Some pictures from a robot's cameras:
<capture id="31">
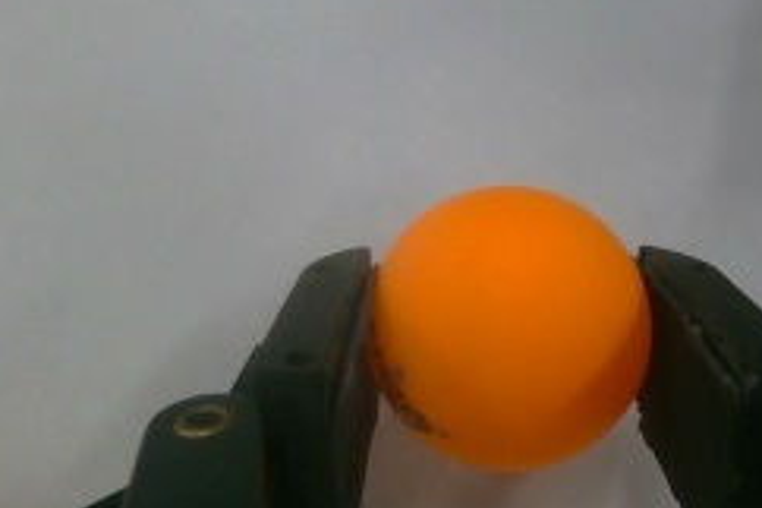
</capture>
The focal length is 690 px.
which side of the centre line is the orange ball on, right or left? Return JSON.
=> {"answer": "right"}
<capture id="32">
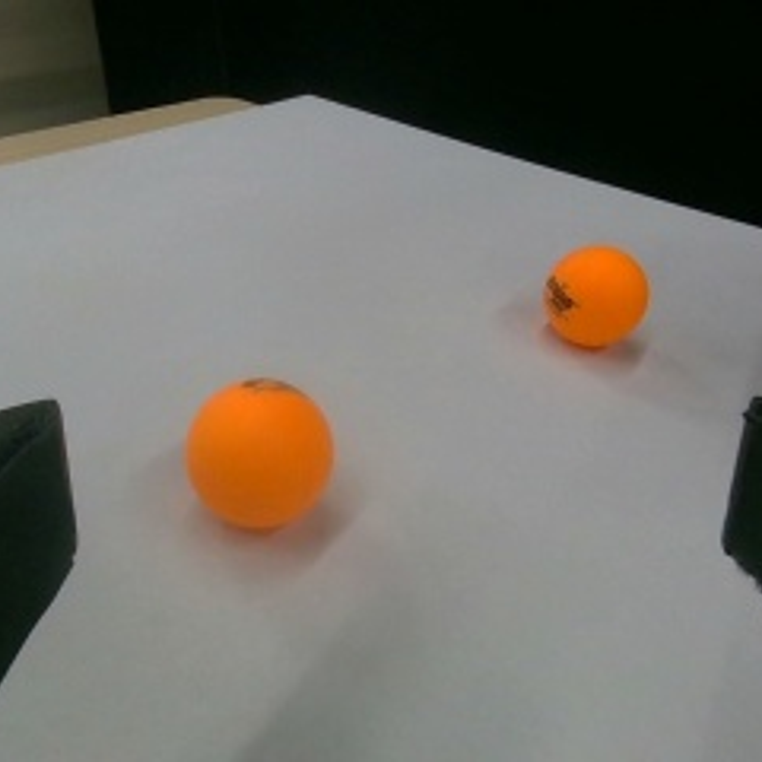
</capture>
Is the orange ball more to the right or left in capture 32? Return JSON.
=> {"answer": "left"}
